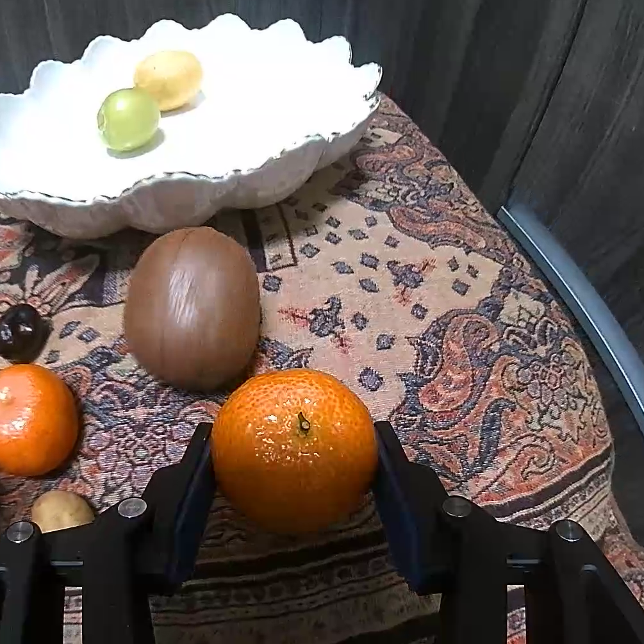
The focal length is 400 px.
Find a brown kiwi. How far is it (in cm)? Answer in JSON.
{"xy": [193, 316], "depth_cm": 13.8}
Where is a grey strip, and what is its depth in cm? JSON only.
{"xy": [619, 361], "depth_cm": 26.2}
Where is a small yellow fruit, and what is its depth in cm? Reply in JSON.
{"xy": [61, 512], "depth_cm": 11.2}
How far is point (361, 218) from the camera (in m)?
0.229
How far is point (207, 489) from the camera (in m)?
0.096
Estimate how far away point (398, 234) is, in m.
0.221
